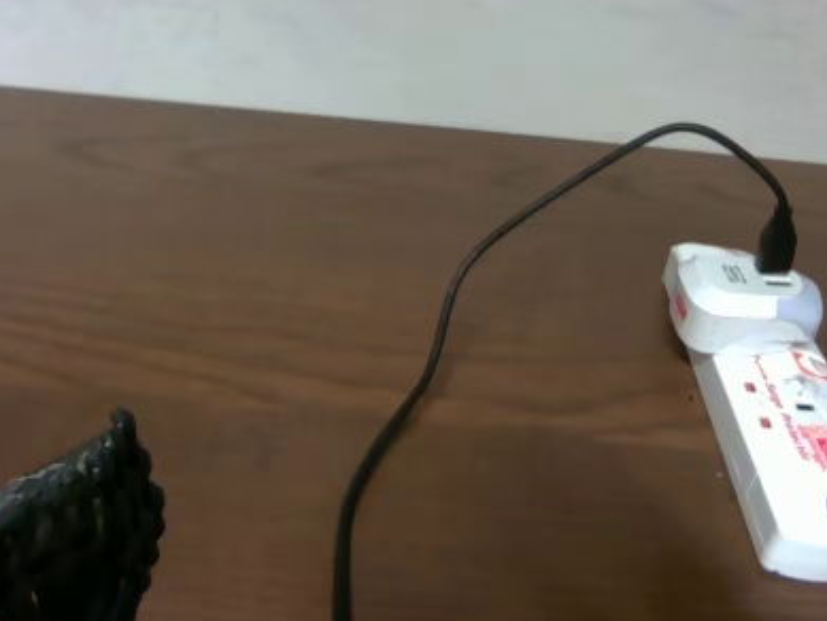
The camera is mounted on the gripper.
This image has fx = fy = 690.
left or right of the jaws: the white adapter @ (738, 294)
right

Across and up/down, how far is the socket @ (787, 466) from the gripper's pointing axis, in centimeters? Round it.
12 to the right / 13 down

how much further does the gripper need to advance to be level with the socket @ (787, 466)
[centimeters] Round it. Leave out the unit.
15

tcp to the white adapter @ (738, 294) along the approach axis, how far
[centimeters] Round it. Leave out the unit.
22

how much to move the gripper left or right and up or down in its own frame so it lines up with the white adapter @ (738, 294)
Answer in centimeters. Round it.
12 to the right / 9 down

